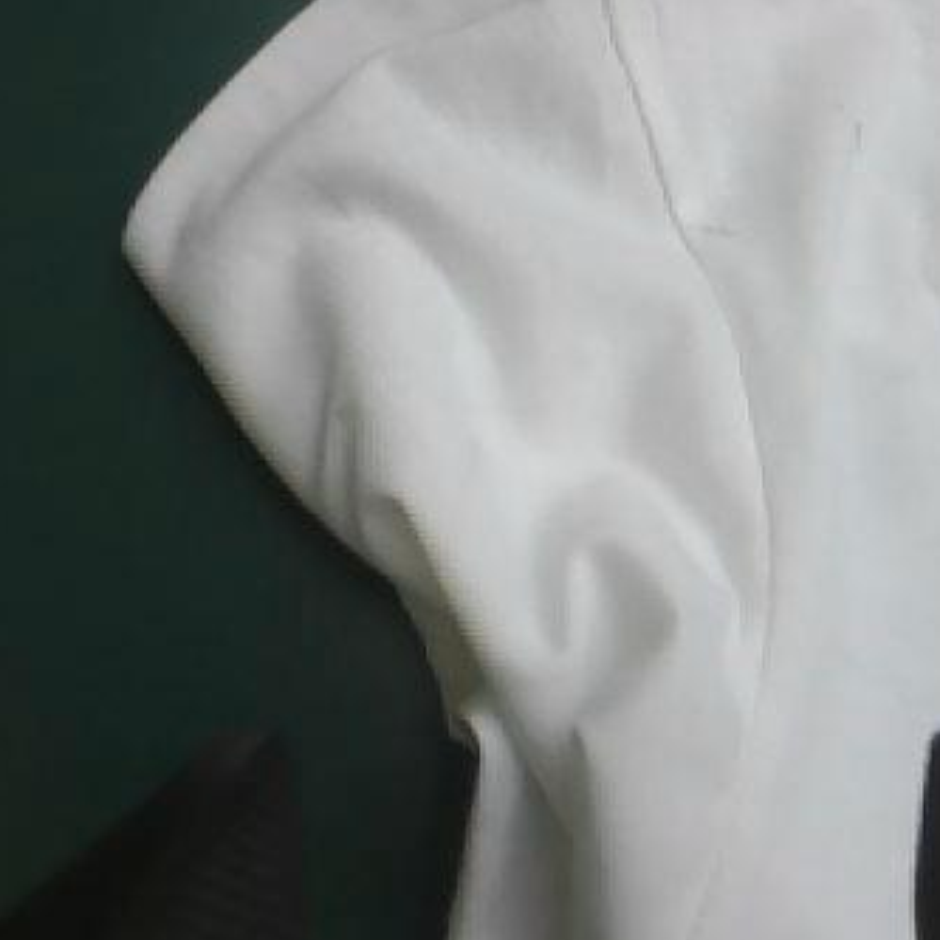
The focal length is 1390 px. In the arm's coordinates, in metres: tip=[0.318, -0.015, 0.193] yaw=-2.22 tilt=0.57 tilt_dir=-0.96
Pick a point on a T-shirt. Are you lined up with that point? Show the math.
T-shirt: pixel (839, 309)
Where the gripper would land: (508, 786)
Error right in the picture ≈ 0.060 m
Error up in the picture ≈ 0.077 m
Picture right, in the arm's axes = (cos(yaw), sin(yaw)) = (cos(-2.22), sin(-2.22)) = (-0.605, -0.797)
Picture up, in the arm's axes = (-sin(yaw), cos(yaw)) = (0.797, -0.605)
Move = error right · picture right + error up · picture up = 0.060 · (-0.605, -0.797) + 0.077 · (0.797, -0.605) = (0.025, -0.094) m
Target = tip + move = (0.318, -0.015) + (0.025, -0.094) = (0.343, -0.109) m
Length of the move = √(0.025² + (-0.094)²) = 0.097 m
Lined up (within 0.02 m)? 0.097 ≥ 0.02, so no
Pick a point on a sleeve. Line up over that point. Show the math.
Sleeve: pixel (413, 249)
Where the gripper would land: (508, 786)
Error right in the picture ≈ -0.013 m
Error up in the picture ≈ 0.082 m
Picture right, in the arm's axes = (cos(yaw), sin(yaw)) = (cos(-2.22), sin(-2.22)) = (-0.605, -0.797)
Picture up, in the arm's axes = (-sin(yaw), cos(yaw)) = (0.797, -0.605)
Move = error right · picture right + error up · picture up = -0.013 · (-0.605, -0.797) + 0.082 · (0.797, -0.605) = (0.073, -0.039) m
Target = tip + move = (0.318, -0.015) + (0.073, -0.039) = (0.391, -0.054) m
Length of the move = √(0.073² + (-0.039)²) = 0.083 m
Lined up before the move (within 0.02 m)? 0.083 ≥ 0.02, so no
